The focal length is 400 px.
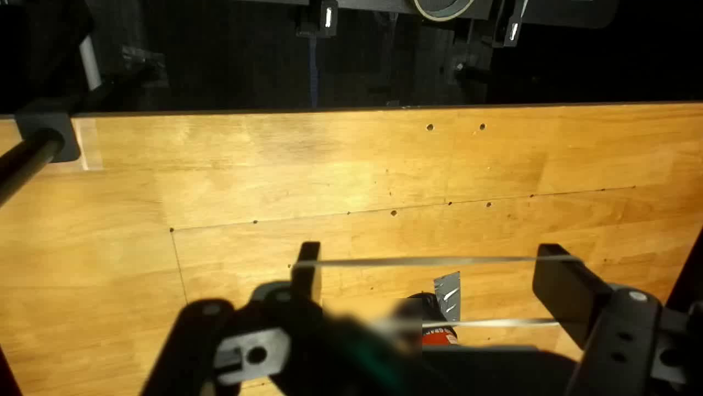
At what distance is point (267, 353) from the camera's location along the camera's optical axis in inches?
4.51

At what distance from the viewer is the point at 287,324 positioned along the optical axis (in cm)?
10.3

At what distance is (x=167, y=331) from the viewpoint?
576 millimetres

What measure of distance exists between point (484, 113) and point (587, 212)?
0.951ft

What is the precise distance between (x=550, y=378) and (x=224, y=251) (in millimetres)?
508

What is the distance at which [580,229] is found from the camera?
702 millimetres

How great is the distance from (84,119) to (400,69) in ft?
2.958

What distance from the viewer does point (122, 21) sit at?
95.9 cm

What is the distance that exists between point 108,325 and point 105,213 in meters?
0.172

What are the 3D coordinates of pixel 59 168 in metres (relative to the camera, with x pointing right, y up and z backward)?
(-0.327, 0.036, -0.449)

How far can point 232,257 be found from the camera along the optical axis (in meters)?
0.552

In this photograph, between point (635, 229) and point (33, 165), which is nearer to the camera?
point (33, 165)

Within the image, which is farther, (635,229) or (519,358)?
(635,229)

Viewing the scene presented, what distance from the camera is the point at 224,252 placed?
0.546 meters

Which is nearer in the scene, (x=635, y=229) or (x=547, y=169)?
(x=547, y=169)

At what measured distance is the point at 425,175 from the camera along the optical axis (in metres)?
0.580

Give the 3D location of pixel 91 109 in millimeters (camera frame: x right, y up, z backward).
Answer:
(-303, 105, -467)

